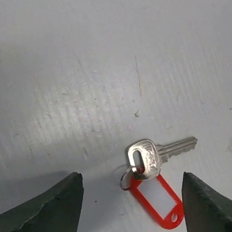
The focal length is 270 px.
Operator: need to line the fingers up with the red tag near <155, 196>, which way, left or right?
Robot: right
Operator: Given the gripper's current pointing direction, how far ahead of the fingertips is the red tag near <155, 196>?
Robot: 6 millimetres
